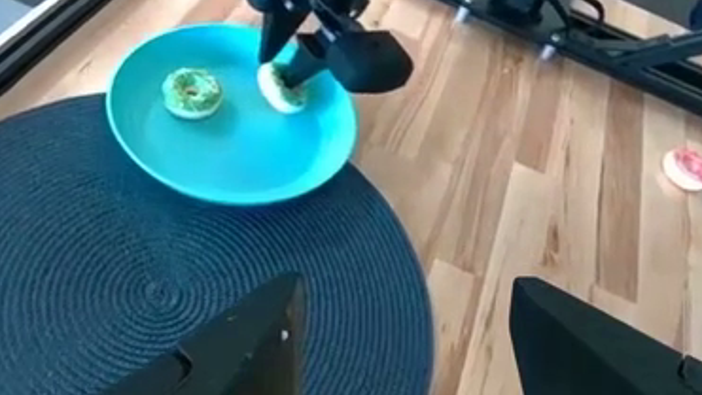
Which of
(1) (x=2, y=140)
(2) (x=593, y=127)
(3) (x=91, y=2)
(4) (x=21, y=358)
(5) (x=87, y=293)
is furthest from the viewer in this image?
(2) (x=593, y=127)

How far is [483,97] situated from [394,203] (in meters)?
0.193

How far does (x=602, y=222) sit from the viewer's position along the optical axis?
0.578 metres

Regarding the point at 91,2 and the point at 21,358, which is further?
the point at 91,2

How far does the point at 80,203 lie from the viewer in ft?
1.478

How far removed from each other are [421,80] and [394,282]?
9.94 inches

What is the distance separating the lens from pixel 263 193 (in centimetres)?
47.6

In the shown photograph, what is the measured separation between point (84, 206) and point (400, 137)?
28.1 centimetres

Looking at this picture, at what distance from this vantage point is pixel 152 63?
53.2 cm

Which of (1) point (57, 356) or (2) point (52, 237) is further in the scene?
(2) point (52, 237)

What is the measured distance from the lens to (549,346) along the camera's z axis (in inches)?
3.55

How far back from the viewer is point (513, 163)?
598 millimetres

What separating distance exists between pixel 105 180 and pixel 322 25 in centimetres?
20.3

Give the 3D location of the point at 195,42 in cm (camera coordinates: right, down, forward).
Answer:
(-13.9, -14.0, 55.5)

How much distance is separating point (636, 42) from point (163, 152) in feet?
1.801

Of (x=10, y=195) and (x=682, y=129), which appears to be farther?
(x=682, y=129)

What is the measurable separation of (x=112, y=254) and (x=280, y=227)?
124mm

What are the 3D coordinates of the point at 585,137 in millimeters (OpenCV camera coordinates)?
(252, -65, 650)

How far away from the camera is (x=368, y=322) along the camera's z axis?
450 millimetres

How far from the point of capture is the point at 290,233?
0.479 meters

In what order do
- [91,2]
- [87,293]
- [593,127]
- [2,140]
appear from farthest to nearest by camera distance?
[593,127]
[91,2]
[2,140]
[87,293]

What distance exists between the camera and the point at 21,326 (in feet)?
1.276

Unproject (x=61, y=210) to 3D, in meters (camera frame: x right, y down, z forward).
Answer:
(-0.207, 0.009, 0.442)
